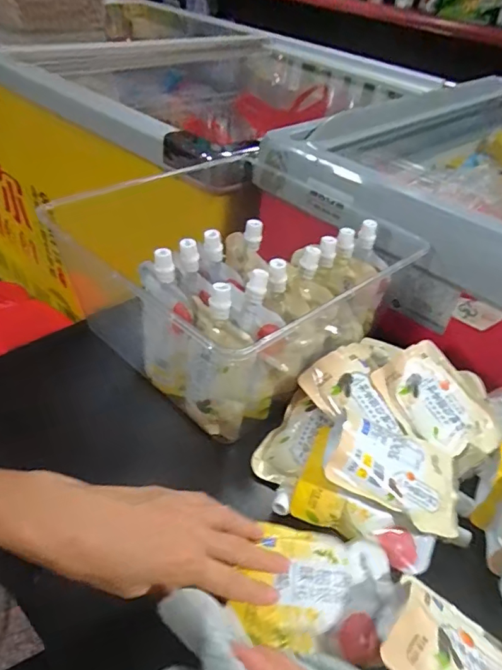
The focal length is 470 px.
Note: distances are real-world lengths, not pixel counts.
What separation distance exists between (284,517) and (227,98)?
4.924 ft

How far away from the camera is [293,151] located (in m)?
0.64

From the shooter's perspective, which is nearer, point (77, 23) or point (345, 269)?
point (345, 269)

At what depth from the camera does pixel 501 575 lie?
35.0 cm

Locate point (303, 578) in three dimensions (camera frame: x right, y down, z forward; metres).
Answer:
(0.039, 0.182, 0.337)

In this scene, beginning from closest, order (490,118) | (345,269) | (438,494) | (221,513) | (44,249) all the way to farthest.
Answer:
(221,513) < (438,494) < (345,269) < (490,118) < (44,249)

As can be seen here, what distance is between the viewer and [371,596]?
0.34m

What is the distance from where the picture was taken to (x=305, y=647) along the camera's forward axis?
31.3cm

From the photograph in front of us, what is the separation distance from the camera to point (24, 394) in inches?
19.98

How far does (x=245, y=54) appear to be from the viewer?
151.0 cm

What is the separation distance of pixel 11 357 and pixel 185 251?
23.2cm

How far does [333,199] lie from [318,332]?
0.681 feet

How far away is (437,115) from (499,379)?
1.927 feet

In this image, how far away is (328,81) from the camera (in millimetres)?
1917

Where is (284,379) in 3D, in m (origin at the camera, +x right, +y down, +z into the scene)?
(0.035, 0.047, 0.481)

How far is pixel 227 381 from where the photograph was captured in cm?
42.0

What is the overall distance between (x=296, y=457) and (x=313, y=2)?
2.23 m

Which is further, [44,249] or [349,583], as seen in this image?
[44,249]

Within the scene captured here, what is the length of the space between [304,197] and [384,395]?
297mm

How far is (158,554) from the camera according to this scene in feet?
0.91

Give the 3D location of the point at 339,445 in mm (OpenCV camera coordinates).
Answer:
(74, 93, 384)

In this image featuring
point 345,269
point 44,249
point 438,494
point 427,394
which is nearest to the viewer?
point 438,494
